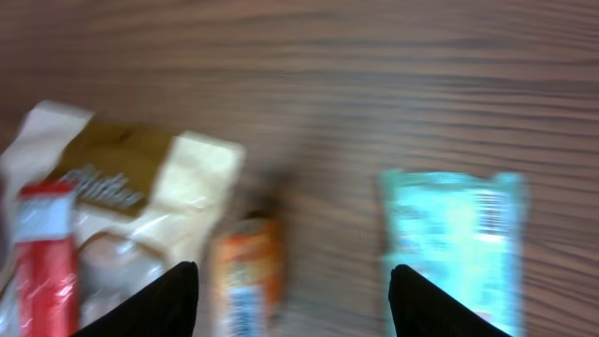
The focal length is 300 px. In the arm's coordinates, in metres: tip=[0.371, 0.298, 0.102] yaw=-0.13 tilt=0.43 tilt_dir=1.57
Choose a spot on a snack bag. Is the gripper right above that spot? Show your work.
Snack bag: at (454, 212)
Going straight down, the gripper lands at: (307, 219)
Offset right in the picture ≈ 0.086 m
Offset up in the picture ≈ 0.009 m
Picture right, in the arm's axes = (cos(yaw), sin(yaw)) = (cos(-0.13), sin(-0.13)) = (0.992, -0.130)
Picture up, in the arm's axes = (-sin(yaw), cos(yaw)) = (0.130, 0.992)
Move = offset right * picture right + offset up * picture up = 0.086 * (0.992, -0.130) + 0.009 * (0.130, 0.992) = (0.086, -0.002) m
Goal = tip + move = (0.371, 0.298) + (0.086, -0.002) = (0.457, 0.296) m
Length of the move = sqrt(0.086^2 + (-0.002)^2) = 0.086 m
Lined up (within 0.02 m)? 0.086 >= 0.02, so no
